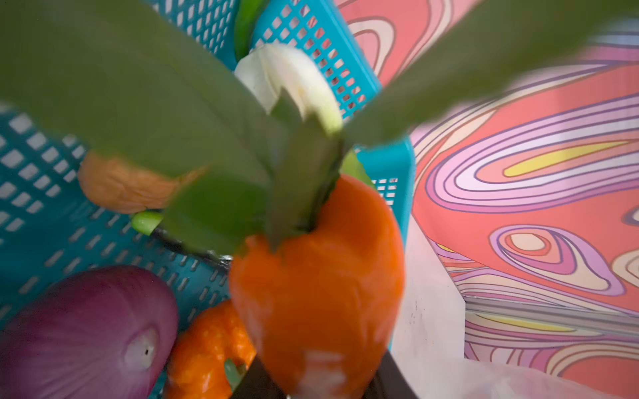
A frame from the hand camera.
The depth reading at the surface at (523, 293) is 0.60 m.
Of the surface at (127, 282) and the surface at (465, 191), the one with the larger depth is the surface at (465, 191).
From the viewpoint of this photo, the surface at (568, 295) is 0.54 m away.
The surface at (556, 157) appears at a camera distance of 0.36 m.
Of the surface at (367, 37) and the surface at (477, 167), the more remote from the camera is the surface at (477, 167).
